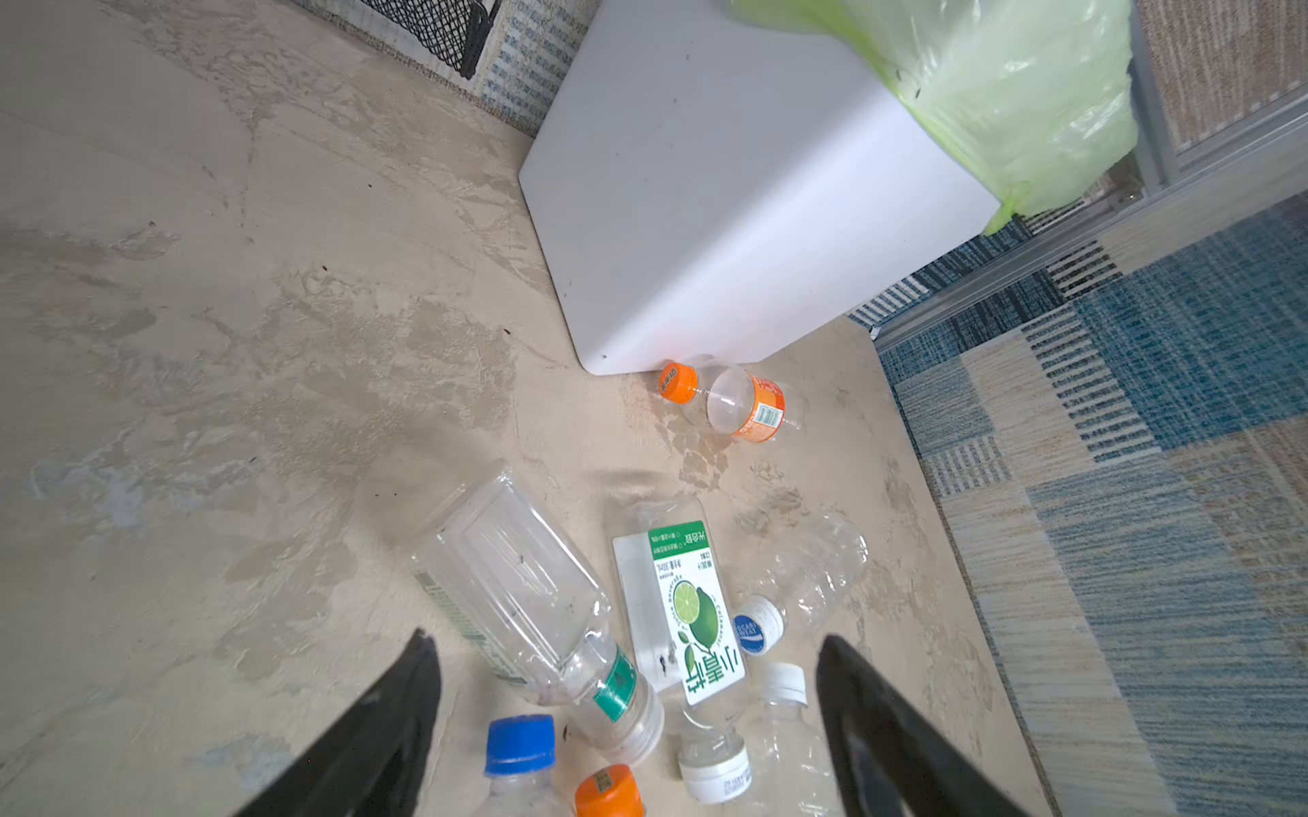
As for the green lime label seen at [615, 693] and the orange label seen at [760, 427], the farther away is the orange label.
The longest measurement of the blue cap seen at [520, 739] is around 1.2 inches.
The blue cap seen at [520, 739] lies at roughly 7.9 inches from the camera.
